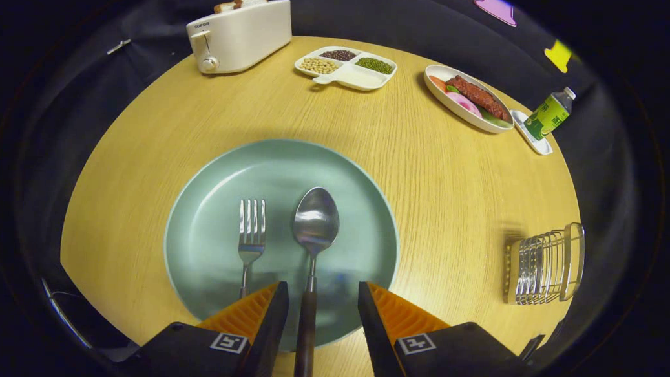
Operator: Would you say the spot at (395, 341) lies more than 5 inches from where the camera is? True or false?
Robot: False.
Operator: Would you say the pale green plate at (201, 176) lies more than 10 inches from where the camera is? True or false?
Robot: False.
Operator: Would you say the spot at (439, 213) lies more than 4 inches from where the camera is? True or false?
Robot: True.
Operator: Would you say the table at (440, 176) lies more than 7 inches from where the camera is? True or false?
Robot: True.
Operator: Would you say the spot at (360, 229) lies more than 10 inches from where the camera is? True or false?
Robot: False.
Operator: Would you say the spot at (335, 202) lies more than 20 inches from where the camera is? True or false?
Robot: False.
